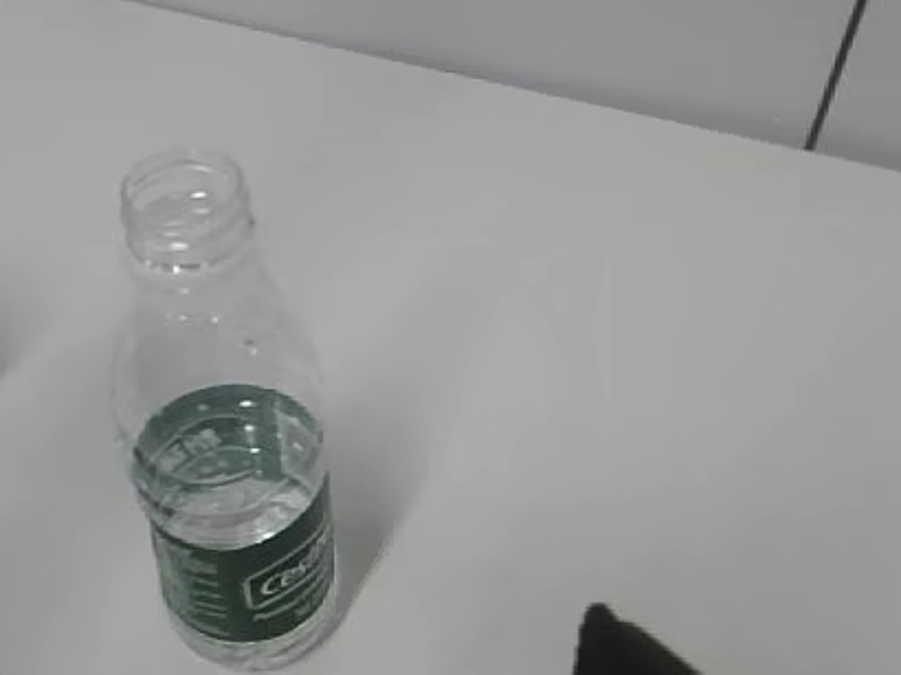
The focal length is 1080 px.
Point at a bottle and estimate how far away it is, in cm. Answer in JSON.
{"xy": [216, 383], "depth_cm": 26.4}
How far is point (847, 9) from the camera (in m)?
0.460
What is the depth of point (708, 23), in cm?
49.3
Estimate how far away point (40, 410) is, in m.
0.443
